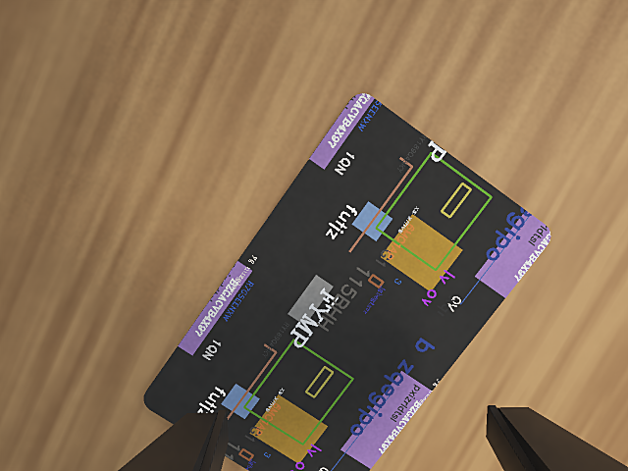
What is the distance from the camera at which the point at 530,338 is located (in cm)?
13.7

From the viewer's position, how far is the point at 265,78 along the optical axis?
0.407 feet

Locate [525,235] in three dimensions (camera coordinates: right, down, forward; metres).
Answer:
(0.047, 0.000, 0.131)

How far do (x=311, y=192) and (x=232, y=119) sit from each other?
0.02 meters

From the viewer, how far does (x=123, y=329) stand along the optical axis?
13.3cm

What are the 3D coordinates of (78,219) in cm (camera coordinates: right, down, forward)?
(-5.1, -0.4, 12.8)

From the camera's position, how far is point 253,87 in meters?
0.12

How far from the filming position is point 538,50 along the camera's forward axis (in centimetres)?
12.4

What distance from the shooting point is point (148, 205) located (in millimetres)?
128

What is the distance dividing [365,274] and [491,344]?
34 mm

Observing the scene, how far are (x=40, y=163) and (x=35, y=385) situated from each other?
51 millimetres

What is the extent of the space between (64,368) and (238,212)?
0.05 metres

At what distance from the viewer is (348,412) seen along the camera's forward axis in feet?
0.45

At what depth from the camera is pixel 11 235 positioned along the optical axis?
0.422 ft
